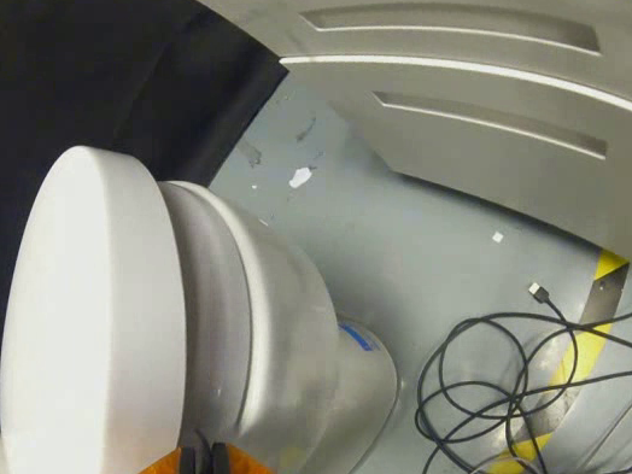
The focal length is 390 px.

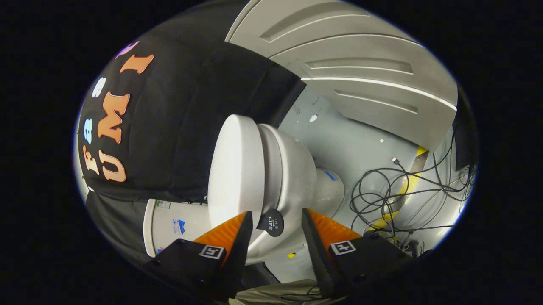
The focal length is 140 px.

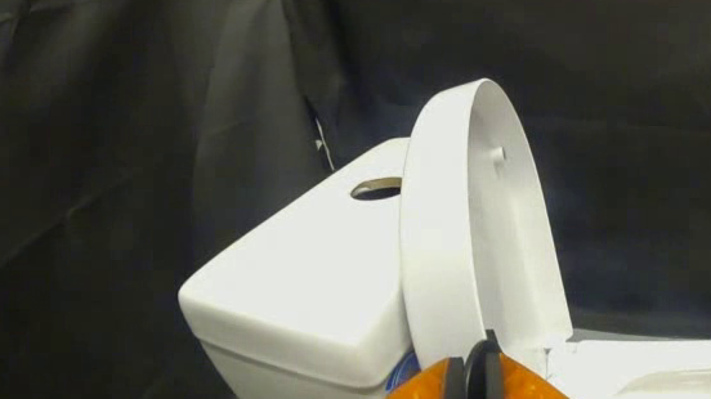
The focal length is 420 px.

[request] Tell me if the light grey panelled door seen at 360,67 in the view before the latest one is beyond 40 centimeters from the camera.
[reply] nope
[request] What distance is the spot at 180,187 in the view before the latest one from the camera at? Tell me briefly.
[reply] 107.7 centimeters or so.
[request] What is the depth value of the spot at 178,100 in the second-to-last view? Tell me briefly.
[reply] 64.2 centimeters from the camera.
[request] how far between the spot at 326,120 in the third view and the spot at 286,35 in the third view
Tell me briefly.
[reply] The distance is about 29.8 centimeters.
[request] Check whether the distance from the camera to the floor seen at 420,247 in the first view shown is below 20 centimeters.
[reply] nope
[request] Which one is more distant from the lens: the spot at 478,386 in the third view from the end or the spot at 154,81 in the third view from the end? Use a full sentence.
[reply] The spot at 154,81 in the third view from the end is farther.
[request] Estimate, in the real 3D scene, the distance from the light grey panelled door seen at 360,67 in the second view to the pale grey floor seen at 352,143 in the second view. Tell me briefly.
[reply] About 41.3 centimeters.
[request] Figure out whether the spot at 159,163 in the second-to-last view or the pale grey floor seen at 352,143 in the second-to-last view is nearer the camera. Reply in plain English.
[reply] The pale grey floor seen at 352,143 in the second-to-last view, by the look of it.
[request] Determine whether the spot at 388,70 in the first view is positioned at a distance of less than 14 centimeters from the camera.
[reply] nope
